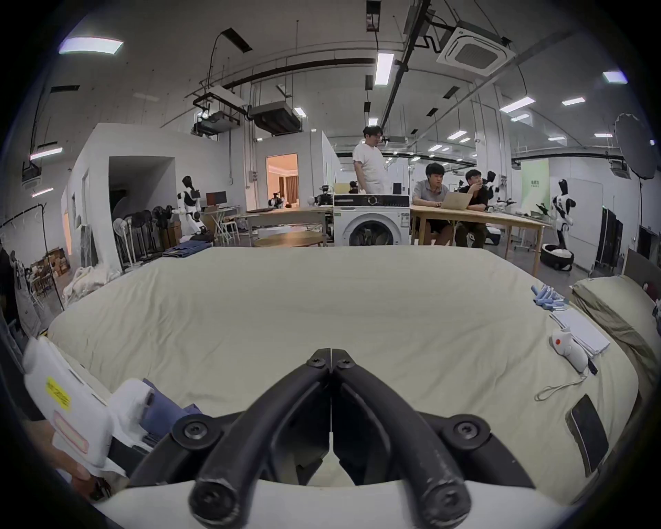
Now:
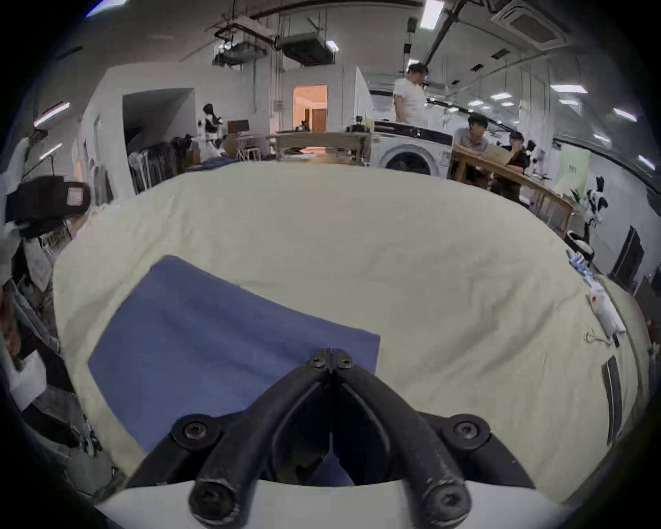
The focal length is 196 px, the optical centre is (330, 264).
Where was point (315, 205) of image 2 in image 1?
[264, 315]
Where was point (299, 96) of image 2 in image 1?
[272, 166]
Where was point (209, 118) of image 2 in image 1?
[188, 191]
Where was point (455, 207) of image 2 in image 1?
[400, 288]
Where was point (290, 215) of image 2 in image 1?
[241, 329]
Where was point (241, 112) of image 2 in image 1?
[219, 183]
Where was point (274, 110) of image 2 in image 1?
[249, 181]
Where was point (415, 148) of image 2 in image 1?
[374, 216]
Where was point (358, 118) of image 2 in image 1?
[324, 187]
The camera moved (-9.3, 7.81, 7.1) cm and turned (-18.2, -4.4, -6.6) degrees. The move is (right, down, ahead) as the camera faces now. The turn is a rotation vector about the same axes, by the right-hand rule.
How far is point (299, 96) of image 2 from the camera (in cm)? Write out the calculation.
In image 1: (272, 166)
Lens distortion: too large to triangulate
Depth ≈ 473.8 cm
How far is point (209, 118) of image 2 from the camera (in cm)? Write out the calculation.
In image 1: (188, 191)
Lens distortion: too large to triangulate
Depth ≈ 244.3 cm
